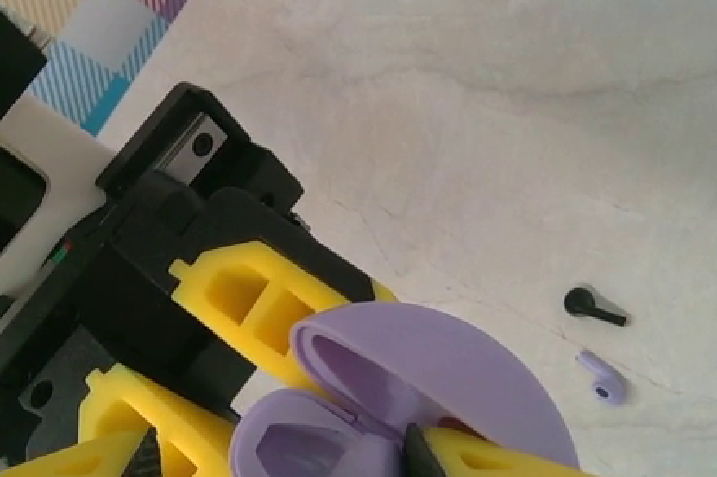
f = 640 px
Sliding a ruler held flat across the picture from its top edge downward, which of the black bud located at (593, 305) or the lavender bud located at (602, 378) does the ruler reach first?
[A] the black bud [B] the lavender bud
A
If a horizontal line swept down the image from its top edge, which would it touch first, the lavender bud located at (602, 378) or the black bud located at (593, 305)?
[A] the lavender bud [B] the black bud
B
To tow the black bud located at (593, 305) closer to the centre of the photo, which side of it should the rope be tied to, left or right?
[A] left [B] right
A
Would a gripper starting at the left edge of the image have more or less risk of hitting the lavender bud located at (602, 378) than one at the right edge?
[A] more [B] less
B
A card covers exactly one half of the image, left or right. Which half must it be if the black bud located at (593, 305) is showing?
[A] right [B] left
B
